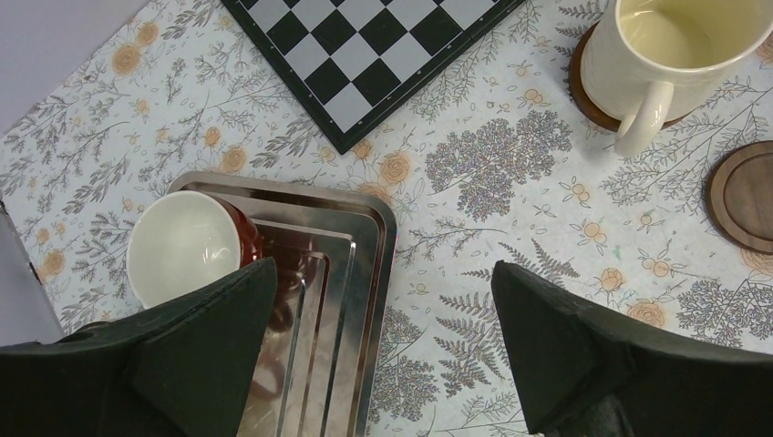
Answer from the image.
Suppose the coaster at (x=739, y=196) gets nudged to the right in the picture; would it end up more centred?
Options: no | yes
no
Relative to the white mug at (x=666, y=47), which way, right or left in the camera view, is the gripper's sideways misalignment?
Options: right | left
left
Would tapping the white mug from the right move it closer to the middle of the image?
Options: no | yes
yes
